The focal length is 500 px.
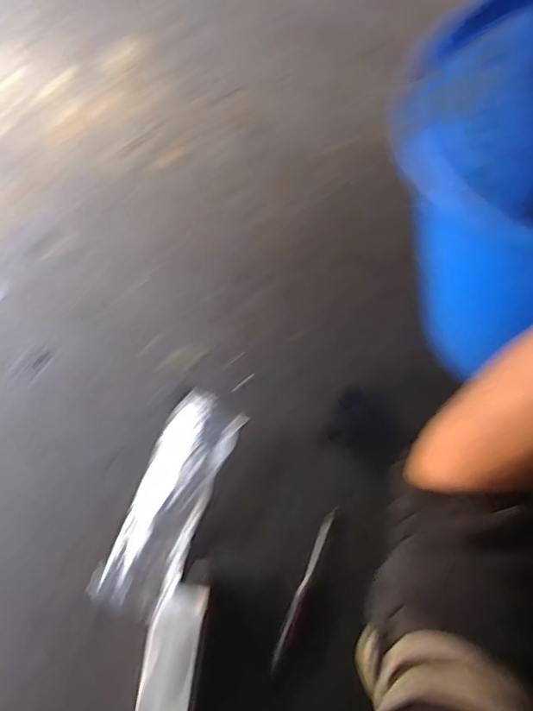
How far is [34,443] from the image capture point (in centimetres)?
82.7

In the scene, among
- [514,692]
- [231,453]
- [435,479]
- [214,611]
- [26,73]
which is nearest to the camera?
[514,692]

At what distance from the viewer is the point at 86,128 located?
1.057 meters

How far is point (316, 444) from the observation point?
793mm

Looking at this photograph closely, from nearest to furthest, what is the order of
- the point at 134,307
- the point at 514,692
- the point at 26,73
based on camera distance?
the point at 514,692 → the point at 134,307 → the point at 26,73

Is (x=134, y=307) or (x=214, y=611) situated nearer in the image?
(x=214, y=611)

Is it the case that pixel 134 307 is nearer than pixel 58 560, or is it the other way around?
pixel 58 560

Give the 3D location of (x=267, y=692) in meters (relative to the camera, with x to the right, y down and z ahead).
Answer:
(0.002, 0.450, 0.668)

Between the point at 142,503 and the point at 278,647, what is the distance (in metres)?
0.277

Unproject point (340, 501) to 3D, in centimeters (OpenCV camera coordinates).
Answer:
(11.4, 22.5, 77.0)

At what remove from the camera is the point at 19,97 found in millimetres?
1062

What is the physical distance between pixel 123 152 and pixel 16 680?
0.936 meters

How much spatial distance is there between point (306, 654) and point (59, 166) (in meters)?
1.000

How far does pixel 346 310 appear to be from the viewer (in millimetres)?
764

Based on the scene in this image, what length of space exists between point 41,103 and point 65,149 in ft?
0.404

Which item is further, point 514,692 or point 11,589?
point 11,589

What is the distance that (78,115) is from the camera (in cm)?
106.1

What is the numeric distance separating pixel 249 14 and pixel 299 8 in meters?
0.167

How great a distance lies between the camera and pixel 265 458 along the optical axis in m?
0.789

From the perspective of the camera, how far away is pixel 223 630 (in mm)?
691

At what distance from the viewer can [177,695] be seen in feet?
2.024

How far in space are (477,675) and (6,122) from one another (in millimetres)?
1204

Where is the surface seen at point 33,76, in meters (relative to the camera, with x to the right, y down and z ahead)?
(-0.505, -0.603, 1.082)
